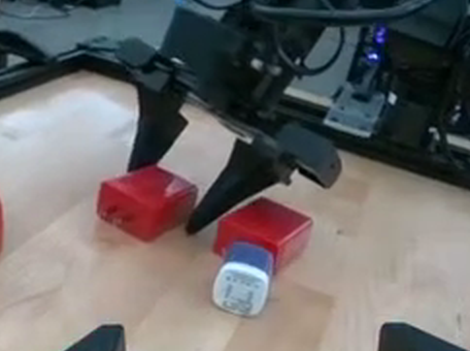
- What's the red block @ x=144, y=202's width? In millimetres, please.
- about 60 mm
